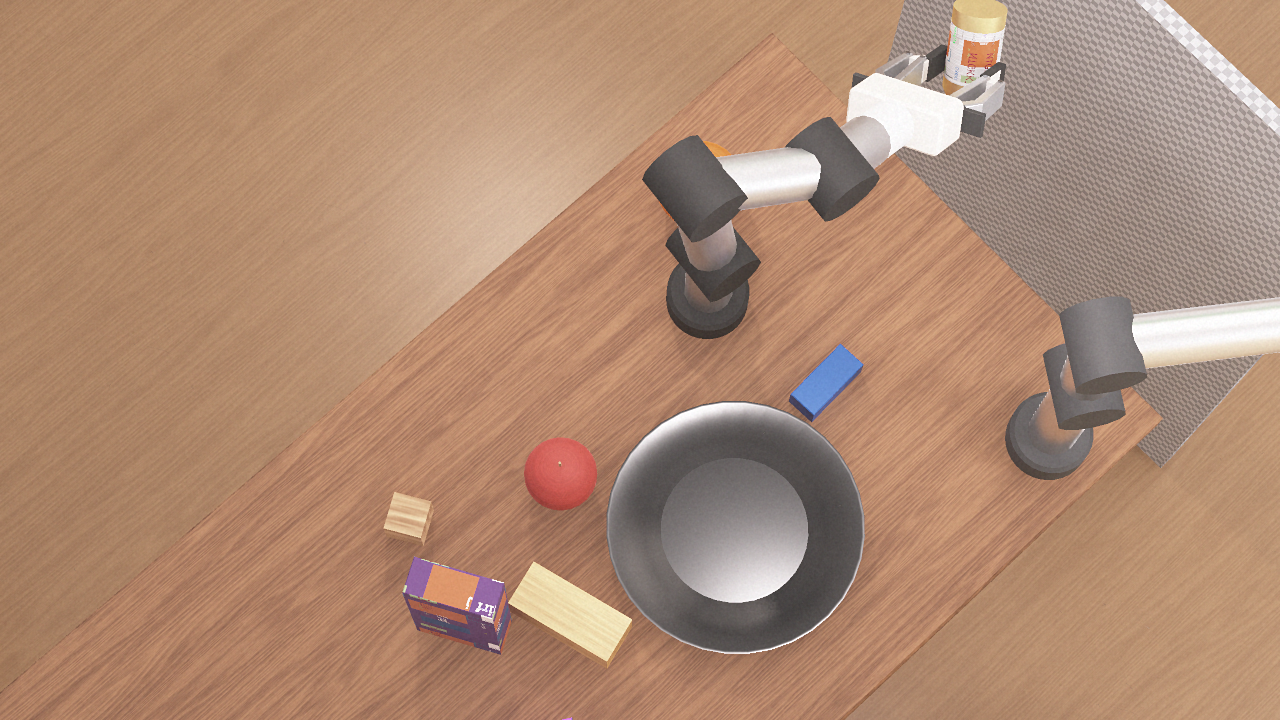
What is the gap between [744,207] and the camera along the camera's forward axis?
6.597ft

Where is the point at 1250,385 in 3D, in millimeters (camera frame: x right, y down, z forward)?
(797, 33, 3183)

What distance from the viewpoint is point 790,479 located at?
2292 mm

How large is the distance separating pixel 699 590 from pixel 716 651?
64mm

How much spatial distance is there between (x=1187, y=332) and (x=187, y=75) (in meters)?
1.705

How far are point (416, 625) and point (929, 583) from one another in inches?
18.77

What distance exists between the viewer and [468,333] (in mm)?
2334

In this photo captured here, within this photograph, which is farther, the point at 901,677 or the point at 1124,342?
the point at 901,677

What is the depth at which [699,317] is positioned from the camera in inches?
90.74

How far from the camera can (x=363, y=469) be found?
2.294 metres

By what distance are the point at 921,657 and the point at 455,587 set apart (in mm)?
1131

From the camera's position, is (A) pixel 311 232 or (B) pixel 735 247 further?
(A) pixel 311 232

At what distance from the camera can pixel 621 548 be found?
7.403 feet

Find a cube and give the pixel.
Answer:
(408,519)

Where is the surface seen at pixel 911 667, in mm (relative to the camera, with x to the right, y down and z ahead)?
(342, 387, 3071)

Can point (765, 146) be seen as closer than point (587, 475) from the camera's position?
No

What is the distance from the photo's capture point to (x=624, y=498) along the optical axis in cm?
227.1

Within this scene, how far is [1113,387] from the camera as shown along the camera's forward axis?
2.019m

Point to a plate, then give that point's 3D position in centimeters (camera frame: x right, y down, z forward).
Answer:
[735,527], at (8.9, 15.7, 227.9)
